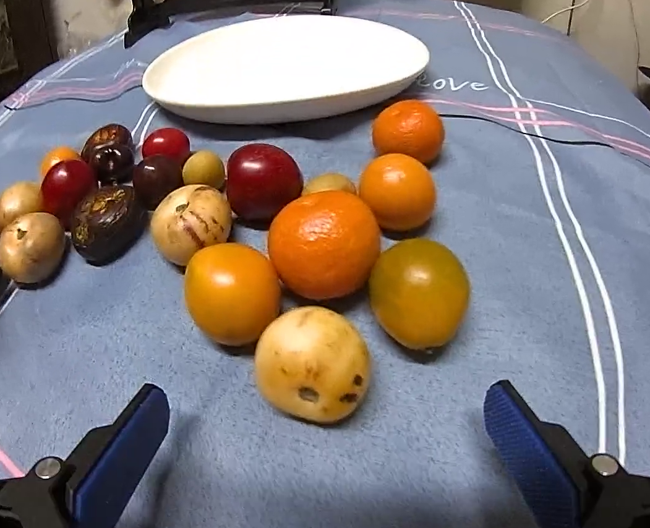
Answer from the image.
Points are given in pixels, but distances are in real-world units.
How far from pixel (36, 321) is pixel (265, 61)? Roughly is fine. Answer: 32 centimetres
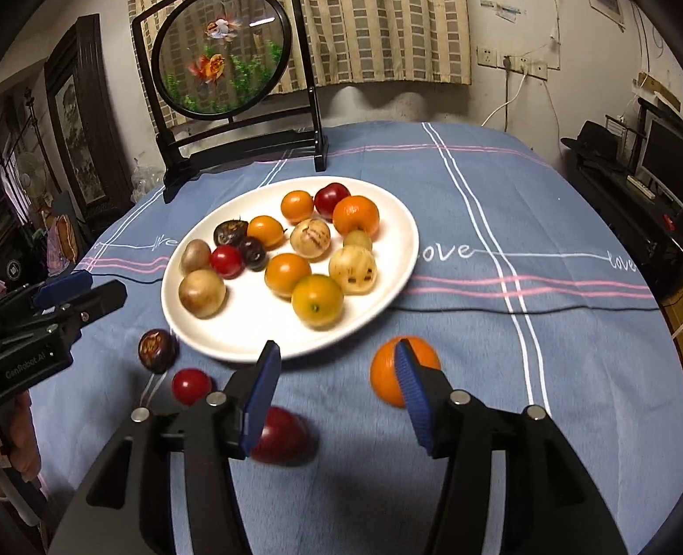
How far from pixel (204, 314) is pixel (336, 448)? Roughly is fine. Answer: 16 centimetres
